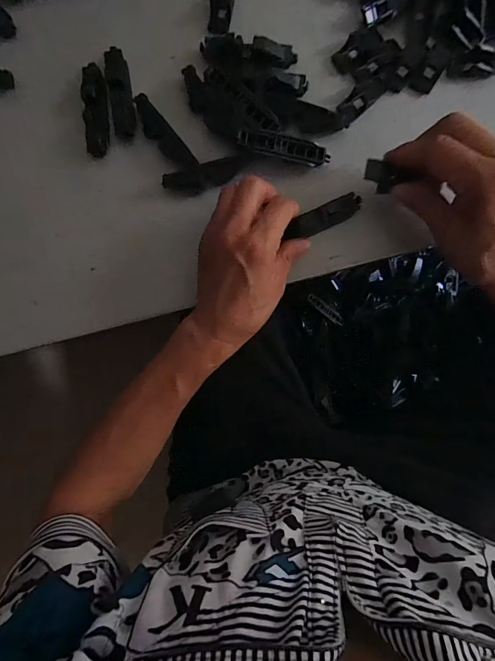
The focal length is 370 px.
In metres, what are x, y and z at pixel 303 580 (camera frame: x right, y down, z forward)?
(0.033, 0.145, 0.213)

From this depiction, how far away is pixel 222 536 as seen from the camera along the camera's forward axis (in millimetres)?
248

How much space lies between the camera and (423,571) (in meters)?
0.226

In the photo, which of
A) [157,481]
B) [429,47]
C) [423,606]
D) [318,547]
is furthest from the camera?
[157,481]

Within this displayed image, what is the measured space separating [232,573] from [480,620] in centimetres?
13.8

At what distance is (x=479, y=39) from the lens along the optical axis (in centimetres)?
29.5

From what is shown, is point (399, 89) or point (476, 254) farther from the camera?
point (399, 89)

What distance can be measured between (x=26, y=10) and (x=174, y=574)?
1.598ft

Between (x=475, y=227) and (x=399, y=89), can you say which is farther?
(x=399, y=89)

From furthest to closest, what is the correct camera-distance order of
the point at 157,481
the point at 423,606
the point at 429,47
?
the point at 157,481 > the point at 429,47 > the point at 423,606

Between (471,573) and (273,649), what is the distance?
132 millimetres

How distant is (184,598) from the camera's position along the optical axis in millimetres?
203

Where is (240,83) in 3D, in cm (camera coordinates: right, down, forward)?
(-0.6, -20.7, 30.6)

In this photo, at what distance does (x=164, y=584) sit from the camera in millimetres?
219

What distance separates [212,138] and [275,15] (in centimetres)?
12.1

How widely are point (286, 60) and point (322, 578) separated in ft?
1.270

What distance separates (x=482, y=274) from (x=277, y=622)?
0.816ft

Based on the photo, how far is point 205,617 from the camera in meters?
0.192

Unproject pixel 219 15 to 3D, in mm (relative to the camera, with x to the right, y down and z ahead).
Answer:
(-24, -276, 320)

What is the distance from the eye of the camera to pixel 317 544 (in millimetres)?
234

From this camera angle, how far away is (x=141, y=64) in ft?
1.097

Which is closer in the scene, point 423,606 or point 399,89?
point 423,606

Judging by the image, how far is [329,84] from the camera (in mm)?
318
